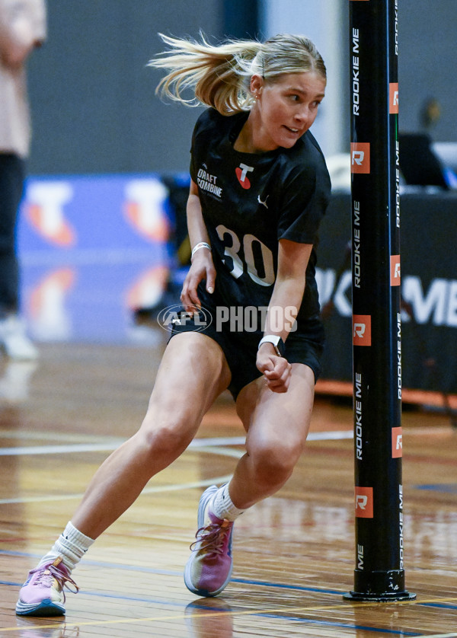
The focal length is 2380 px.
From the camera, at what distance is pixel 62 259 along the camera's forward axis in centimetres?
3984

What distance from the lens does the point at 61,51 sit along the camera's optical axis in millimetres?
38531

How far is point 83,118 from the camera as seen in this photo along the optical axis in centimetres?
3916

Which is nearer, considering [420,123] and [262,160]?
[262,160]

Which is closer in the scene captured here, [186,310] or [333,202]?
[186,310]

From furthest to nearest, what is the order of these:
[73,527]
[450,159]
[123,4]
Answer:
[123,4] > [450,159] > [73,527]

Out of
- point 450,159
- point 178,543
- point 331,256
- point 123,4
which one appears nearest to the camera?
point 178,543

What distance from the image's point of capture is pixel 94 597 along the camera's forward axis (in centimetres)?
638

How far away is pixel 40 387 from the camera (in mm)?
15258

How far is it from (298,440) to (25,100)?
11.4 meters

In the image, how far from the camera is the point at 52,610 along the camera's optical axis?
591 cm

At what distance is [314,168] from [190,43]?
0.62 metres

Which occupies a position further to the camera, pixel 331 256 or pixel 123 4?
pixel 123 4

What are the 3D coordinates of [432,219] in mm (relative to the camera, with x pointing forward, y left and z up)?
(12562, -1075, 524)

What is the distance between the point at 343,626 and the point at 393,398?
2.61ft

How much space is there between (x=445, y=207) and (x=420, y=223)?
27 centimetres

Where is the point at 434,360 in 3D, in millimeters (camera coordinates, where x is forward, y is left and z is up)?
(12750, -1103, -222)

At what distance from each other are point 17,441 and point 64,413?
5.63 ft

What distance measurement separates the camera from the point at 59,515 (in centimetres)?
853

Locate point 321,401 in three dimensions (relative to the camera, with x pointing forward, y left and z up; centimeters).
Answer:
(1430, -56, -50)

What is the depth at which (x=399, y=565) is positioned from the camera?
6.32 m

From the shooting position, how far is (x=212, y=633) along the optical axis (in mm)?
5629

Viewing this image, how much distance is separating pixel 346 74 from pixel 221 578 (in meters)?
27.1
